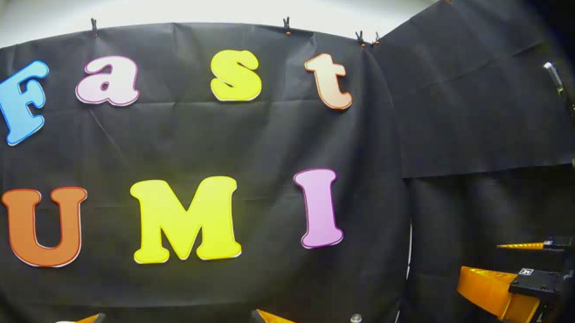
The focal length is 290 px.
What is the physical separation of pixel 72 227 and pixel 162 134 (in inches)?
17.48

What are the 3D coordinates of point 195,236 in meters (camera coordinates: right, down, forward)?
(-0.273, 0.259, 0.785)

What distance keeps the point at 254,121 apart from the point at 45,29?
1046mm

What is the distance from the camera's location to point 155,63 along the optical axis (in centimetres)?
85.7

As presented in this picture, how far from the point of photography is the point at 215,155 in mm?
876

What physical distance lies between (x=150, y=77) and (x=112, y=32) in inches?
11.63

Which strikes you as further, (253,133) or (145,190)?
(253,133)

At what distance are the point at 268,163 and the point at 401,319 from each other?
2.944 feet

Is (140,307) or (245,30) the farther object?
(245,30)

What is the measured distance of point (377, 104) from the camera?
1176 mm

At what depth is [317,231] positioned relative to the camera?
3.041 feet

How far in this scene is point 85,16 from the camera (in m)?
0.855

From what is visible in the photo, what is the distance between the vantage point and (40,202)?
59.3 centimetres

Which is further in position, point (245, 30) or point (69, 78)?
point (245, 30)

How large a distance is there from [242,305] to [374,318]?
1.848 feet

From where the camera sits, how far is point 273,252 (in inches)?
33.87

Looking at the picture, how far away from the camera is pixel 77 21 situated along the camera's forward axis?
82.9cm

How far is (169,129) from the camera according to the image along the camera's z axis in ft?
2.729

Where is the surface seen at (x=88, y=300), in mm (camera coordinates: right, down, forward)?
(-569, 484, 583)

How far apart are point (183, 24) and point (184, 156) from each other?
0.619m

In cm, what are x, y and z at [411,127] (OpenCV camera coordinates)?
(53.2, -16.8, 108.8)
